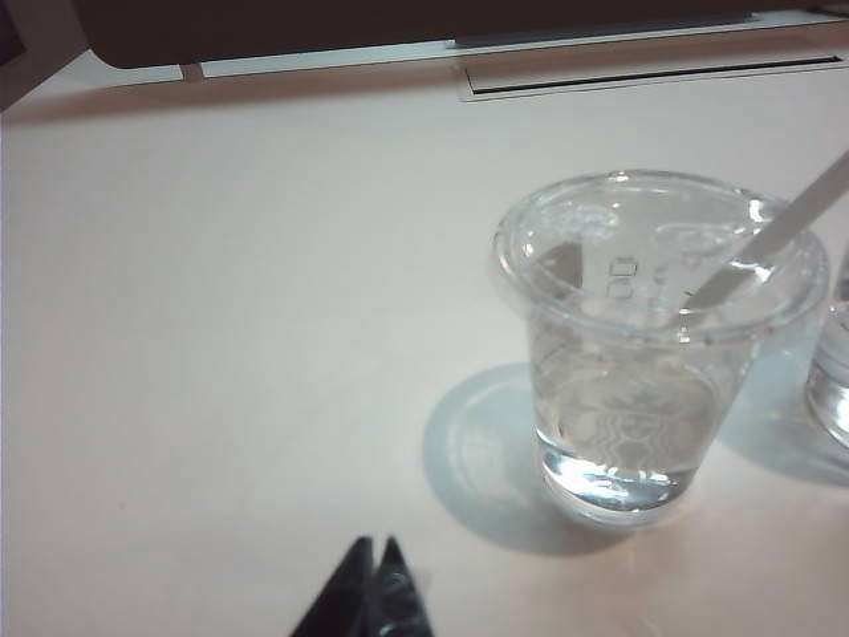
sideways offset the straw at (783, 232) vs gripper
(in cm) Right by 10.3 centimetres
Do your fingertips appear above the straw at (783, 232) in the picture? No
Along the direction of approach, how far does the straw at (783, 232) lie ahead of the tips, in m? 0.093 metres
